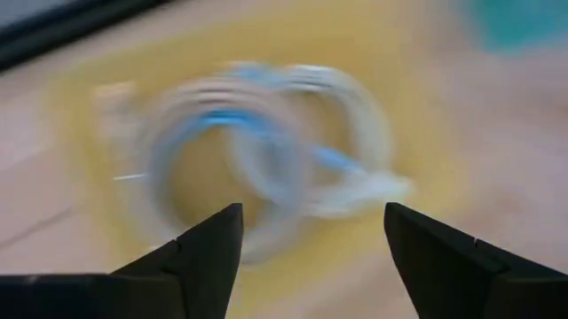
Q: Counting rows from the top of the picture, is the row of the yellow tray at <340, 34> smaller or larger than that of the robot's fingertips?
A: smaller
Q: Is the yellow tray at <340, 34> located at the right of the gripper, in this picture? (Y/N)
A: Y
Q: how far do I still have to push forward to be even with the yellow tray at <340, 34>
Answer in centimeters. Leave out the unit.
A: 19.1
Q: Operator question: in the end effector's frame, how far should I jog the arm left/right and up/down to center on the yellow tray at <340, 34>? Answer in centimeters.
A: right 3.9; up 7.7
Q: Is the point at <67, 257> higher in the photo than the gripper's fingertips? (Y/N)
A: N
